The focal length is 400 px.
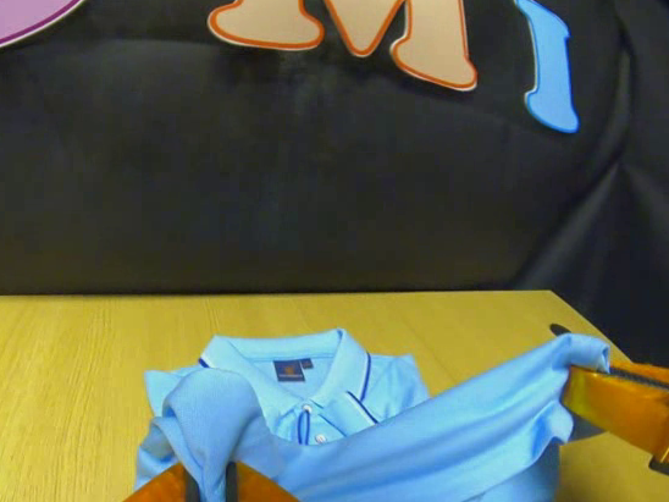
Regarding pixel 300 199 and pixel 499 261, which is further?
pixel 499 261

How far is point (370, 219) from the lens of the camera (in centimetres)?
46.8

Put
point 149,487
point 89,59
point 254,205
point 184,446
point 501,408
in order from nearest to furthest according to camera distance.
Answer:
point 149,487 < point 184,446 < point 501,408 < point 89,59 < point 254,205

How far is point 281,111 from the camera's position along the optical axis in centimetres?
36.5

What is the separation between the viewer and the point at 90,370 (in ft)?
0.928

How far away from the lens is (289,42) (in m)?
0.328

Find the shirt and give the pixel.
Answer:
(368, 447)

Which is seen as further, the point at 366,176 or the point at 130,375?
the point at 366,176

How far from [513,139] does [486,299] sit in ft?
0.917

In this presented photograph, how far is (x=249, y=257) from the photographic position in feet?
1.436

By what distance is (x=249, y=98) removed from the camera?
346mm

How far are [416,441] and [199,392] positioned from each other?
10.8 centimetres

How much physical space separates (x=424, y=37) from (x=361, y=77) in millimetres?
101

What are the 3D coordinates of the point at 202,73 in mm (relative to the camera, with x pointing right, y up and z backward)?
(-107, 191, -315)

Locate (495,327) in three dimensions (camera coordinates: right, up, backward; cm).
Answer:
(23.6, -11.2, -52.0)

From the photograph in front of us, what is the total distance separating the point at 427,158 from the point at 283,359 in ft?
1.001

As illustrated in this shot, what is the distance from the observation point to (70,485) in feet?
0.564

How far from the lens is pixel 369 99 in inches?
15.29
